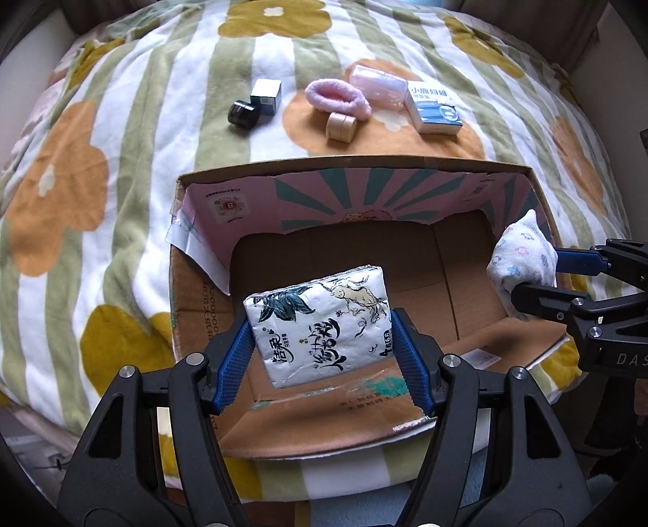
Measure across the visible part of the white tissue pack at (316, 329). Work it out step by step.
Physical size ≈ 6.3 cm
Endpoints: (255, 345), (391, 310)
Size in the image = sqrt((391 - 255)^2 + (345 - 310)^2) = 140 px
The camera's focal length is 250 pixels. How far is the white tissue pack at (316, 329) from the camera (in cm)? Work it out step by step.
Depth = focal length * physical size / size in the image = 250 * 6.3 / 140 = 11.2 cm
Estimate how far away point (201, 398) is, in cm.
6.5
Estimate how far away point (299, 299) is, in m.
0.106
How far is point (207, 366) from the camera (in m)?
0.077
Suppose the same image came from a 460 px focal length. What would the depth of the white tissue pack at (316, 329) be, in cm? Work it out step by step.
Depth = focal length * physical size / size in the image = 460 * 6.3 / 140 = 20.7 cm
